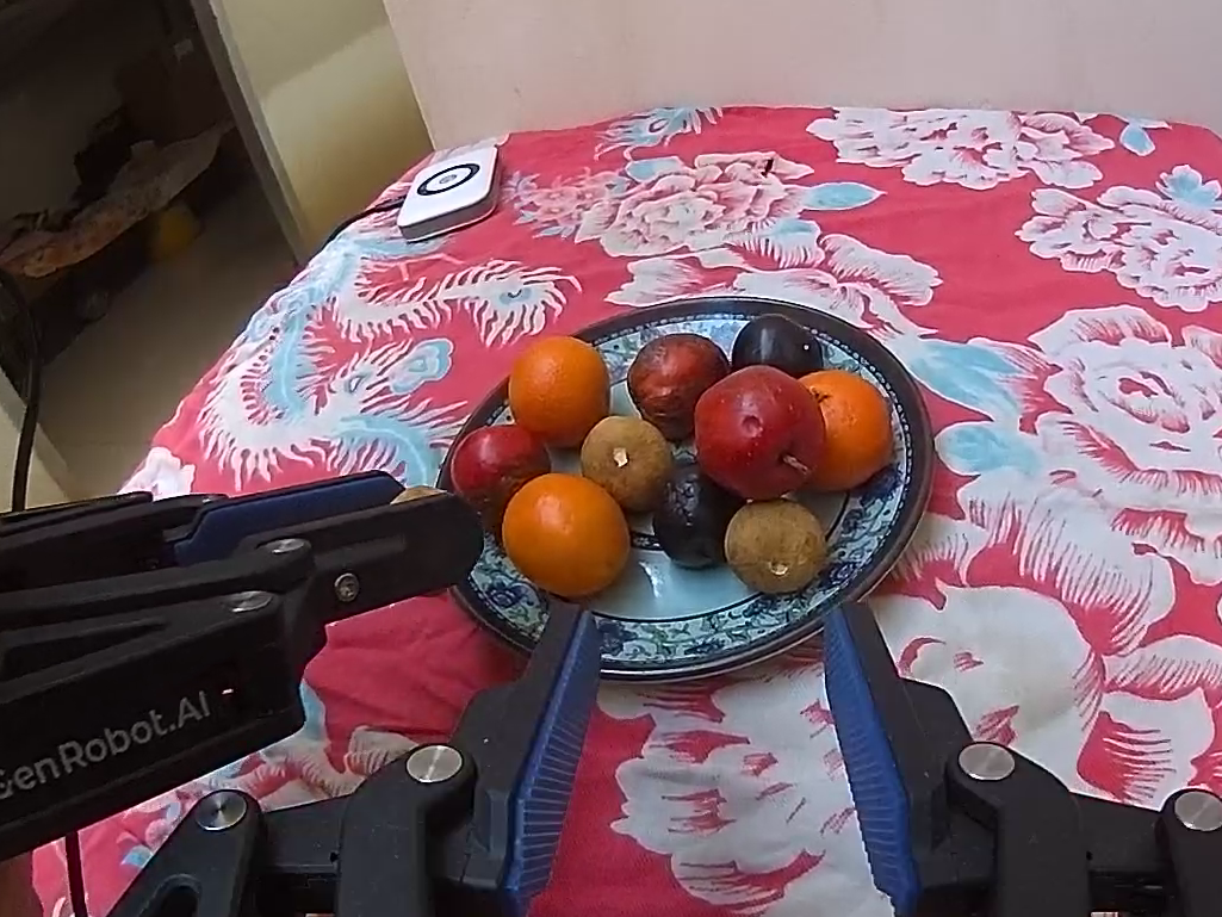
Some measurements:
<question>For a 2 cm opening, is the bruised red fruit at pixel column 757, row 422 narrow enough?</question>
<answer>no</answer>
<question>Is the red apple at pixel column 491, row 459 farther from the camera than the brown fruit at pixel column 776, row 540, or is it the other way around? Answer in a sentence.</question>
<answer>The red apple is further.</answer>
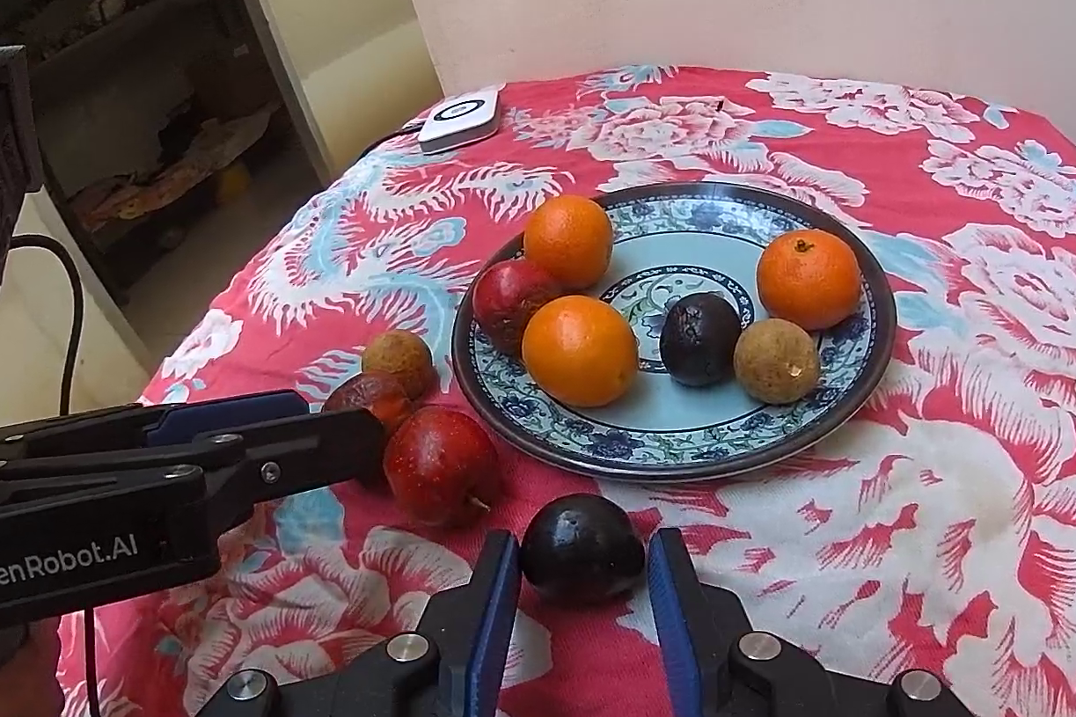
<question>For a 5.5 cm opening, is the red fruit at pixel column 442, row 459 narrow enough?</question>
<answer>yes</answer>
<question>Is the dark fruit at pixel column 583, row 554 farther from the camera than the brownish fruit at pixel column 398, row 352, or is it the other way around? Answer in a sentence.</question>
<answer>The brownish fruit is further.</answer>
